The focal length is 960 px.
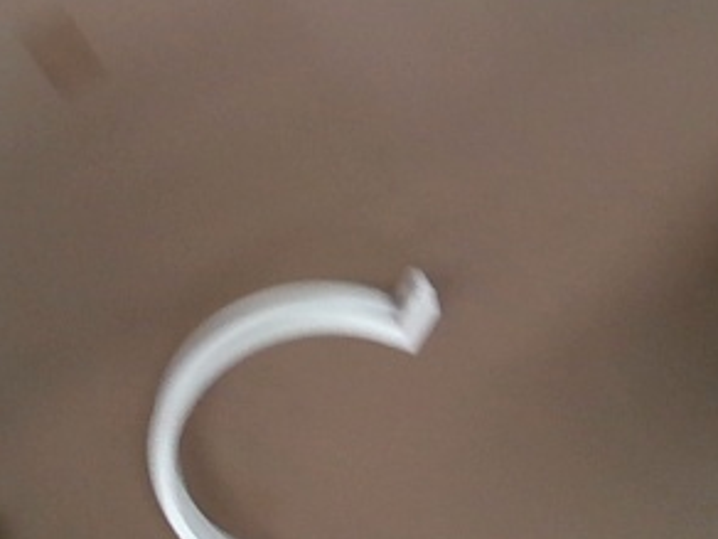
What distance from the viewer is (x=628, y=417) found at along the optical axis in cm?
49.4

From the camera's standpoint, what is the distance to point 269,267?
0.442 metres

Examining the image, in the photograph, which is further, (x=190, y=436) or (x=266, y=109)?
(x=190, y=436)

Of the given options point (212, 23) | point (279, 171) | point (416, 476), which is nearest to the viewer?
point (212, 23)

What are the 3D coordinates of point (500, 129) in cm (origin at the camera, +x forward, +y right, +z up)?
(43.2, 6.3, 6.3)

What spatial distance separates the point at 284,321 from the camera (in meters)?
0.442

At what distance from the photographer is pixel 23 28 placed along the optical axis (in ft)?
1.278

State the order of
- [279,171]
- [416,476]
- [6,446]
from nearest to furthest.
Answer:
1. [279,171]
2. [6,446]
3. [416,476]

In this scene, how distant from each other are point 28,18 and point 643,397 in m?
0.343

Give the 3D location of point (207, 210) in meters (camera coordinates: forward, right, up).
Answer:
(0.429, -0.069, 0.027)

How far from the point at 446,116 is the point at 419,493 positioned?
0.195 m

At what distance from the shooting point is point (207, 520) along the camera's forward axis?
0.486 metres

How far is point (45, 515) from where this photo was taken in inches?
18.73

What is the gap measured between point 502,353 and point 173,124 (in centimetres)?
19.3

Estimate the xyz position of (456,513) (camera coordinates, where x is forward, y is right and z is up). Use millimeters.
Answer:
(503, 49, -125)

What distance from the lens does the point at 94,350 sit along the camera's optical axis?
44.7cm

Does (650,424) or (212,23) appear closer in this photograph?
(212,23)

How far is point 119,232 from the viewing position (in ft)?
1.402

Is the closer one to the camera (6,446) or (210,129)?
(210,129)

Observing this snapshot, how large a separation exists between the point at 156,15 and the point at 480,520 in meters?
0.301

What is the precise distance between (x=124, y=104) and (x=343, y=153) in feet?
0.325

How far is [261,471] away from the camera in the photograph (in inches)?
18.93

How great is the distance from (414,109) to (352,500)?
203 mm
